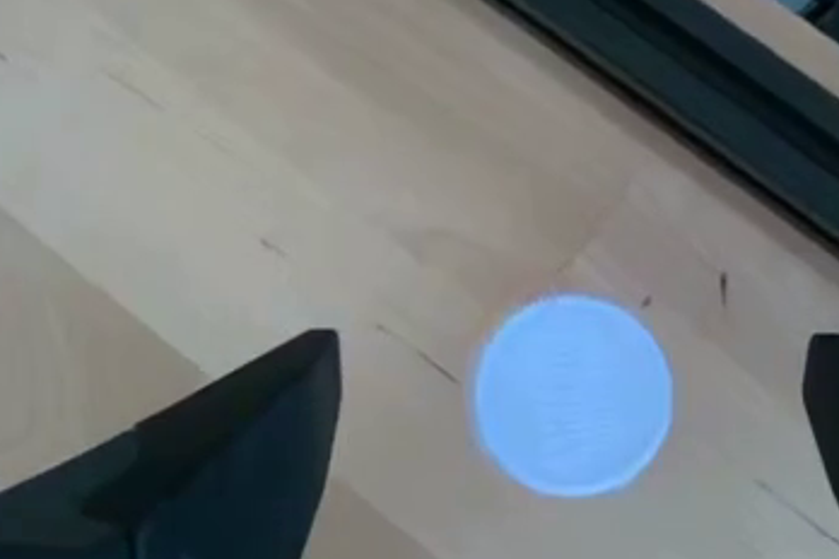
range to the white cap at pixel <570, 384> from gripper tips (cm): 0.6
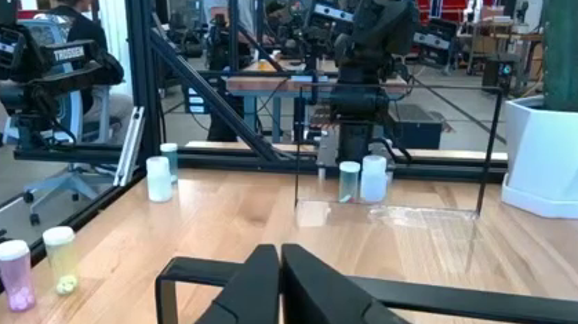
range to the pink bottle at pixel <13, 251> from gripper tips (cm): 35.7
